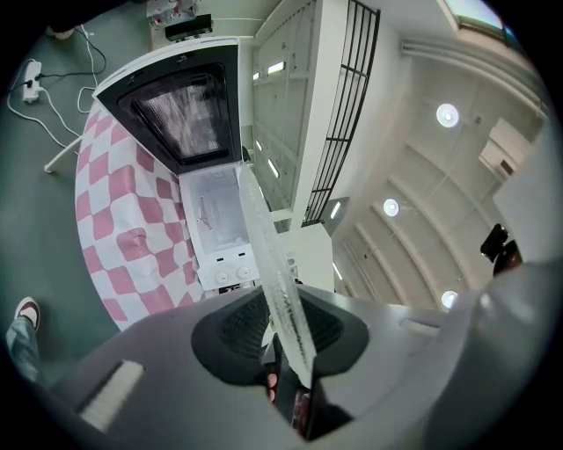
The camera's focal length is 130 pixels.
Q: How far back from the lens is point (318, 302)? Tell me briefly.
A: 7.6 centimeters or so.
Q: How far back from the lens is point (223, 298)? Tell me briefly.
A: Somewhere near 7.9 centimeters.
Q: Estimate the camera's range to point (175, 316). Tell me briefly.
A: Estimated at 5.2 centimeters.
Q: Looking at this photo, what's the depth of point (201, 167)? Tell me briefly.
A: That's 38.6 centimeters.
Q: What's the z-distance of point (196, 185) from the camera? Tell me briefly.
A: It's roughly 42.1 centimeters from the lens.
Q: Give me the depth of point (220, 175). Tell me briefly.
A: The depth is 42.0 centimeters.
Q: What is the depth value of point (317, 301)? Tell me briefly.
A: I'd say 7.8 centimeters.
Q: Q: distance between point (175, 316) and point (196, 185)? Tell me briefly.
A: Somewhere around 47.7 centimeters.
